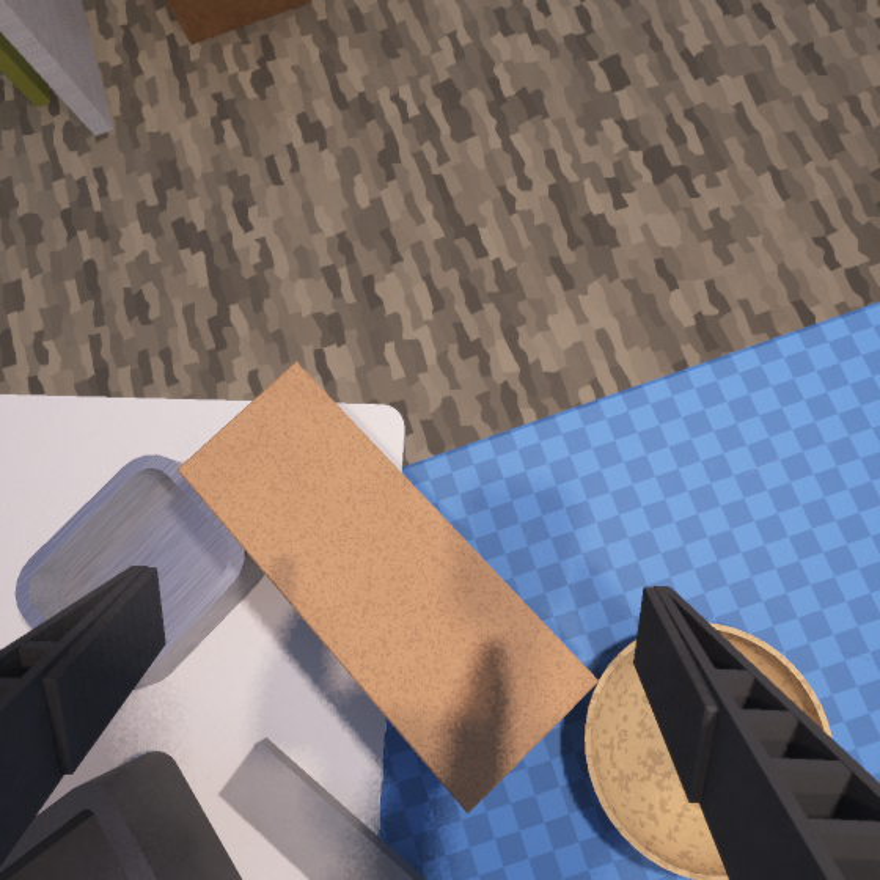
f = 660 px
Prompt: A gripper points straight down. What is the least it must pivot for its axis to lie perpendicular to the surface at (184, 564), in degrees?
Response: 0°

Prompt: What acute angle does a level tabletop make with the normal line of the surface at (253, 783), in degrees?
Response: 90°

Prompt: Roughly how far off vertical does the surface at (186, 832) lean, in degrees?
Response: 0°

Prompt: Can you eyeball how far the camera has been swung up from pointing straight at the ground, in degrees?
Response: 13°

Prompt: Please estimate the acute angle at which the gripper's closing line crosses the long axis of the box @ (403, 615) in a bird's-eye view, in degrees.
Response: 45°

